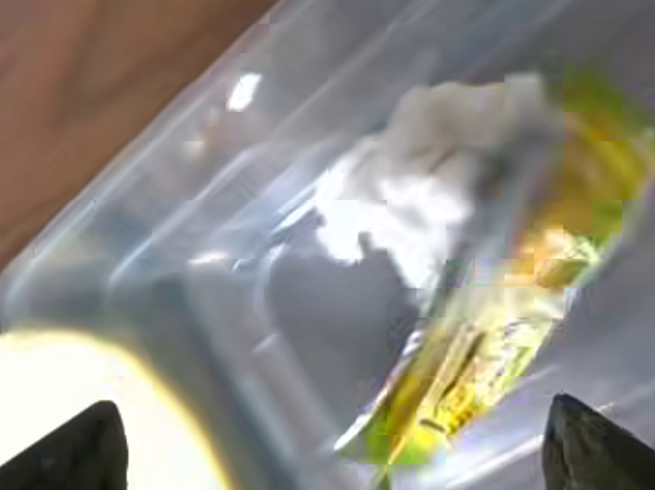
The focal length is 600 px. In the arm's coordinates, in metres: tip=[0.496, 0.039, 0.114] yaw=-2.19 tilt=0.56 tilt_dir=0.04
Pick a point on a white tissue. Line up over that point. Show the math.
White tissue: at (430, 182)
Spot straight below the gripper: (431, 354)
Gap right in the image: about 0.001 m
Gap up in the image: about 0.050 m
Image right, in the arm's axes = (cos(yaw), sin(yaw)) = (cos(-2.19), sin(-2.19)) = (-0.580, -0.814)
Image up, in the arm's axes = (-sin(yaw), cos(yaw)) = (0.814, -0.580)
Move = gap right * image right + gap up * image up = 0.001 * (-0.580, -0.814) + 0.050 * (0.814, -0.580) = (0.040, -0.030) m
Goal = tip + move = (0.496, 0.039) + (0.040, -0.030) = (0.536, 0.009) m
Length of the move = sqrt(0.040^2 + (-0.030)^2) = 0.050 m
Lined up before the move (within 0.02 m)? 0.050 >= 0.02, so no
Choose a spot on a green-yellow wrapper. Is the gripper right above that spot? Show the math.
Green-yellow wrapper: at (510, 338)
Spot straight below the gripper: (431, 354)
Gap right in the image: about 0.022 m
Gap up in the image: about 0.005 m
Image right, in the arm's axes = (cos(yaw), sin(yaw)) = (cos(-2.19), sin(-2.19)) = (-0.580, -0.814)
Image up, in the arm's axes = (-sin(yaw), cos(yaw)) = (0.814, -0.580)
Move = gap right * image right + gap up * image up = 0.022 * (-0.580, -0.814) + 0.005 * (0.814, -0.580) = (-0.009, -0.021) m
Goal = tip + move = (0.496, 0.039) + (-0.009, -0.021) = (0.487, 0.018) m
Length of the move = sqrt((-0.009)^2 + (-0.021)^2) = 0.023 m
Lined up (within 0.02 m)? 0.023 >= 0.02, so no
